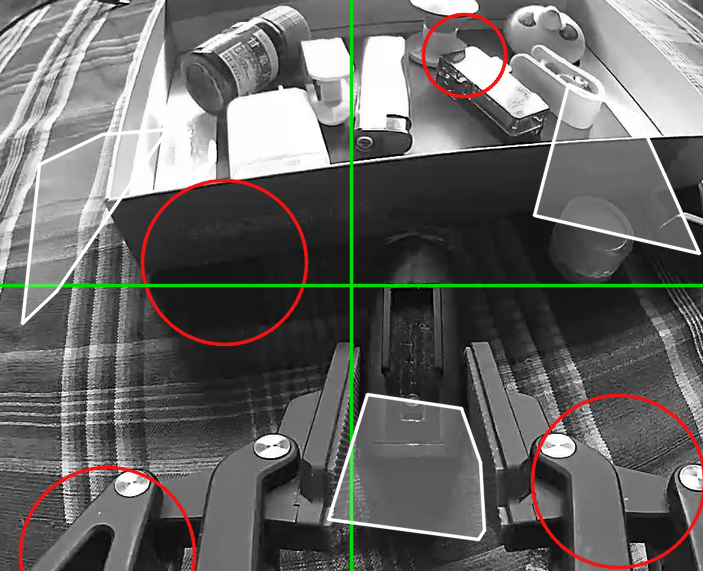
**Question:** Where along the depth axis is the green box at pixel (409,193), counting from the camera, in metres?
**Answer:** 0.137

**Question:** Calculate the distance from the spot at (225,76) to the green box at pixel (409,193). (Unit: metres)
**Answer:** 0.091

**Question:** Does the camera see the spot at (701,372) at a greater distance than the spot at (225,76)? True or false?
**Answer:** false

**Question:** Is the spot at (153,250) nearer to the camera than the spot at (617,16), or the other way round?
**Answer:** spot at (153,250)

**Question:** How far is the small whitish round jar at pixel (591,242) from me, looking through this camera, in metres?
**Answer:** 0.135

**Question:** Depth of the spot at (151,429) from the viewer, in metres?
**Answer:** 0.122

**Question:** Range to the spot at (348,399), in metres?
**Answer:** 0.100

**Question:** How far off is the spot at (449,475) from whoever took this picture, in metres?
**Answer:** 0.116

